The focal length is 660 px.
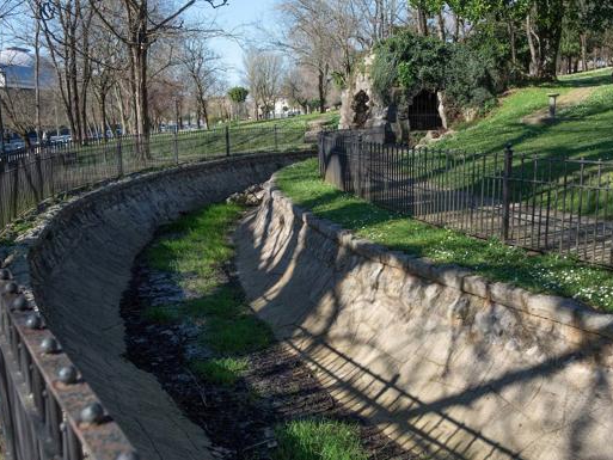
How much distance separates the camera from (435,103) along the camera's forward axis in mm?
27495

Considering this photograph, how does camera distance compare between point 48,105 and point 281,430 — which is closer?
point 281,430

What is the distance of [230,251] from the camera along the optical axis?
47.9ft

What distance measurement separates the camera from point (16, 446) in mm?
3216

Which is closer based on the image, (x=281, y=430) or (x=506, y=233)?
(x=281, y=430)

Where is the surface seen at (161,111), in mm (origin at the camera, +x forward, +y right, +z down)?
(68352, -14815, -12129)

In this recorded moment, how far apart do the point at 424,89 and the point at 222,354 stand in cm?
1928

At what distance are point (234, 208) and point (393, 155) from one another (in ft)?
27.5

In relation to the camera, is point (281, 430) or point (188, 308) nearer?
point (281, 430)

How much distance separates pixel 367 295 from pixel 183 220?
9535mm

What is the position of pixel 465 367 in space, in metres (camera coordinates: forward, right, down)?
(6.79, 1.64, 1.41)

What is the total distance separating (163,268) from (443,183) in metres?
5.82

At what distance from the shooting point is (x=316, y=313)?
979 cm

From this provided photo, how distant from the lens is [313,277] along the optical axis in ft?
34.5

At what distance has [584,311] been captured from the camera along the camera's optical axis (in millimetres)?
5647

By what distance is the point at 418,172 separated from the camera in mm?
11155

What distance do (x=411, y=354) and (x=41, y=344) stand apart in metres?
5.84

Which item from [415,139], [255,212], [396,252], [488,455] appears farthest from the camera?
[415,139]

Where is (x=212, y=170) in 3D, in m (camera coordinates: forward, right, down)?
(22.42, -3.18, -2.01)

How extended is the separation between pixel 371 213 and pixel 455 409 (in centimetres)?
543

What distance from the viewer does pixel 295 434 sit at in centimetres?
676

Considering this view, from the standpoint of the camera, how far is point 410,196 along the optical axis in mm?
11221

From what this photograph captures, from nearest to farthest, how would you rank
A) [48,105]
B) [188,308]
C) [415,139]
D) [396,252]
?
[396,252]
[188,308]
[415,139]
[48,105]
